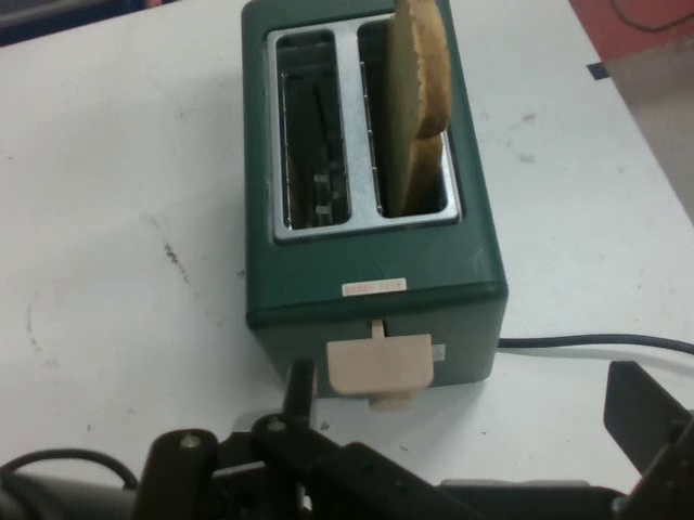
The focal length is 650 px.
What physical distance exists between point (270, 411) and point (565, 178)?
292 mm

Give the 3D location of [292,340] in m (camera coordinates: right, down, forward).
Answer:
(-0.029, 0.042, 0.339)

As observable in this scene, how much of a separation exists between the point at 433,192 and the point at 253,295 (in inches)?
4.50

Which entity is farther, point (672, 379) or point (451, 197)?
point (672, 379)

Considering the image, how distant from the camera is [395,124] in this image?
38.1cm

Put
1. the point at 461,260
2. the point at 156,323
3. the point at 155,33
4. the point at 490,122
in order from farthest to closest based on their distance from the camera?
1. the point at 155,33
2. the point at 490,122
3. the point at 156,323
4. the point at 461,260

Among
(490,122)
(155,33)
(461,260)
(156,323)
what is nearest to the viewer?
(461,260)

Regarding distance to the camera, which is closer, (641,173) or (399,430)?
(399,430)

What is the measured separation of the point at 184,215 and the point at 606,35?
3.823ft

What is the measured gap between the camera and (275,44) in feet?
1.310

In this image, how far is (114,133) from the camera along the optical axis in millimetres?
605

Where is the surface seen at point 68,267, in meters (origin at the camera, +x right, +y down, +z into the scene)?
(-0.228, 0.006, 0.541)

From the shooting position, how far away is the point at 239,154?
57.6cm

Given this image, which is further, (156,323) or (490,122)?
(490,122)

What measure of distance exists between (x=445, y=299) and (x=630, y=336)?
0.669 ft

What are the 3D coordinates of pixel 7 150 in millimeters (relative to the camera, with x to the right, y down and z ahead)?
(-314, -101, 611)

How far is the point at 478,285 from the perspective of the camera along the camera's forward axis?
312mm

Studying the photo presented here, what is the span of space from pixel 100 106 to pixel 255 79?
0.296 metres

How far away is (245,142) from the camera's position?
37.3 centimetres

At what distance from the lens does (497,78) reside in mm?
582

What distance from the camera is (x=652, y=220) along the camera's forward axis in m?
0.498

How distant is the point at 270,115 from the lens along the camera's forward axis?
376 mm

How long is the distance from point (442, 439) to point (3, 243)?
398 millimetres
